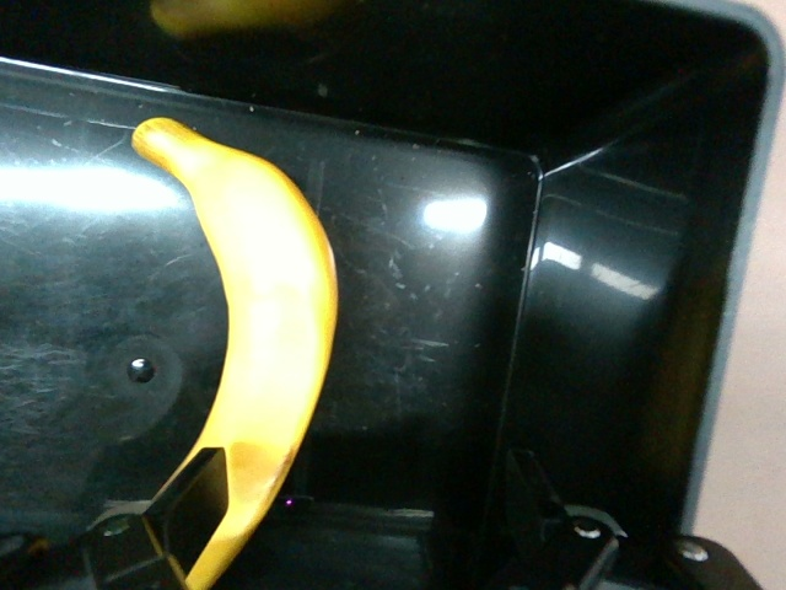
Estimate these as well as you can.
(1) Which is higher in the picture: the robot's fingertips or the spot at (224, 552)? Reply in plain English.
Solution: The robot's fingertips are higher in the picture.
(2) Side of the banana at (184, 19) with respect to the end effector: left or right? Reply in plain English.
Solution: The lateral correction needed for the banana at (184, 19) is to the left.
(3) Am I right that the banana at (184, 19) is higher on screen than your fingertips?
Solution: Yes.
